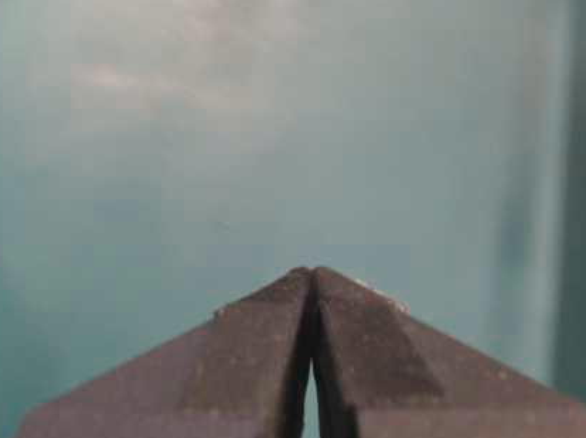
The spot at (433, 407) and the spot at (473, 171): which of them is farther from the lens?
The spot at (473, 171)
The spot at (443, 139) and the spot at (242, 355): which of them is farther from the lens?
The spot at (443, 139)
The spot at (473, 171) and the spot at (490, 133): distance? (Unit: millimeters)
Roughly 17 millimetres
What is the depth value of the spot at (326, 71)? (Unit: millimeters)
Roughly 315 millimetres
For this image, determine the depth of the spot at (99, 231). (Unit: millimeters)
Roughly 277 millimetres
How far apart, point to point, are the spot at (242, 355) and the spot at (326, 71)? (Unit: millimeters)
Roughly 226 millimetres
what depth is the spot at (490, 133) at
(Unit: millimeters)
Roughly 306 millimetres
